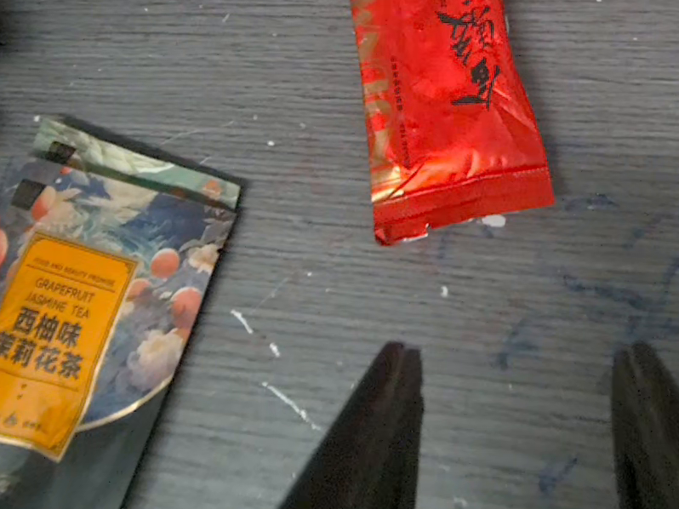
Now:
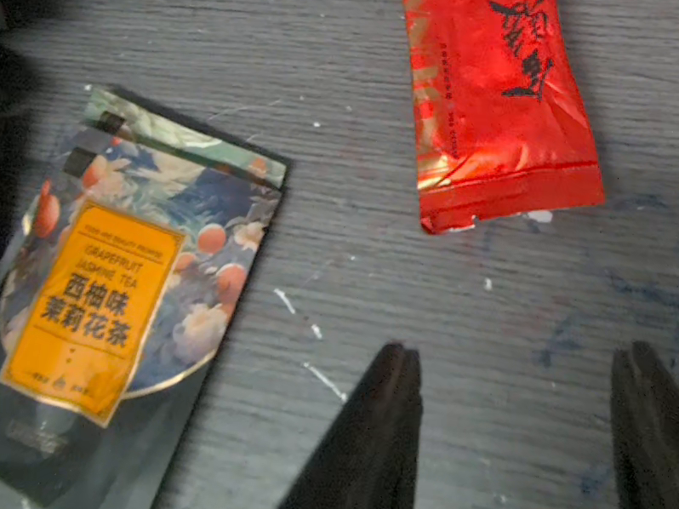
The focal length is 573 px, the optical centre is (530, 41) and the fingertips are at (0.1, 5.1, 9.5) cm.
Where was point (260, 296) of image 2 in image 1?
[216, 318]
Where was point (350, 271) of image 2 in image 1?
[307, 287]
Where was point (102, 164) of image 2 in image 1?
[51, 195]
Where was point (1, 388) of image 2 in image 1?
out of view
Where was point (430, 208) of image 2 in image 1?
[384, 220]
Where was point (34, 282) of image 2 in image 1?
out of view
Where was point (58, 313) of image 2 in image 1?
[7, 349]
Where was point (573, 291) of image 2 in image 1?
[527, 293]
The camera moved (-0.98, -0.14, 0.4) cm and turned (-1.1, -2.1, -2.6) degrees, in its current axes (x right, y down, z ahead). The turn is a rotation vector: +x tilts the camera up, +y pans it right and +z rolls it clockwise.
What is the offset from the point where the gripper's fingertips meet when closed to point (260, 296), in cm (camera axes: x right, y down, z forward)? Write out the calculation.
Same point in image 1: (216, 318)
Lens distortion: small
With the camera's turn undone = (216, 318) rotated by (1.1, 2.1, 2.6) degrees = (234, 286)
Disparity in x = 234 - 260 = -26 px
Pixels from centre = 234 - 530 = -296 px
Depth = (focal length × move right - pixels from centre × move ahead) / disparity = (573 × (-0.98) - (-296) × 0.4) / (-26) = (-561.54 - (-118.4)) / (-26) = -443.14 / (-26) = 17.0 cm
Right of the camera ≈ -8.1 cm
Down from the camera ≈ 7.1 cm
Offset = (right, down, depth) - fingertips = (-8.1, 7.1, 17.0) - (0.1, 5.1, 9.5) = (-8.2, 2.0, 7.5) cm
Between the fingers? no
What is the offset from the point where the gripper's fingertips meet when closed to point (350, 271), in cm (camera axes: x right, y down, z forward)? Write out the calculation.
Same point in image 1: (307, 287)
Lens distortion: small
With the camera's turn undone = (307, 287) rotated by (1.1, 2.1, 2.6) degrees = (322, 261)
Disparity in x = 322 - 350 = -28 px
Pixels from centre = 322 - 530 = -208 px
Depth = (focal length × move right - pixels from centre × move ahead) / disparity = (573 × (-0.98) - (-208) × 0.4) / (-28) = (-561.54 - (-83.2)) / (-28) = -478.34 / (-28) = 17.1 cm
Right of the camera ≈ -5.3 cm
Down from the camera ≈ 6.4 cm
Offset = (right, down, depth) - fingertips = (-5.3, 6.4, 17.1) - (0.1, 5.1, 9.5) = (-5.4, 1.3, 7.6) cm
Between the fingers? no
